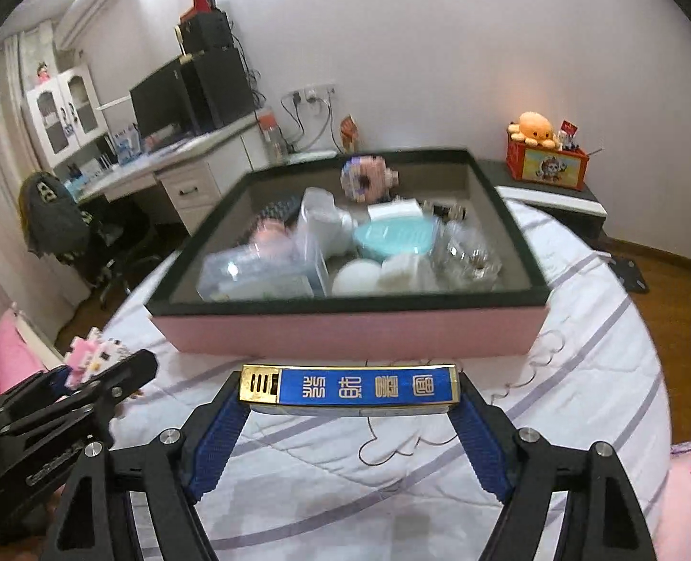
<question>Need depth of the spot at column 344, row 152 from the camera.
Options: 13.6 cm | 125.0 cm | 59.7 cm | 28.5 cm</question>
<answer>125.0 cm</answer>
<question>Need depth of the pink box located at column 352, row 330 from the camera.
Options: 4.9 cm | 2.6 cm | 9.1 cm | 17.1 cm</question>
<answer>17.1 cm</answer>
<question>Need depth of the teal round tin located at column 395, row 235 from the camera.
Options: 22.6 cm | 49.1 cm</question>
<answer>22.6 cm</answer>
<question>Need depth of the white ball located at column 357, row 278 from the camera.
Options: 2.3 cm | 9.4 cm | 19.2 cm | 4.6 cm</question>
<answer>19.2 cm</answer>
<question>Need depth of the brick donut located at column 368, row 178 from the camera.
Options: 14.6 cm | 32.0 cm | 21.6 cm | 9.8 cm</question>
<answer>32.0 cm</answer>
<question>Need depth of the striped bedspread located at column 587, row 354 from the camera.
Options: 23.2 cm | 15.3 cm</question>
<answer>15.3 cm</answer>
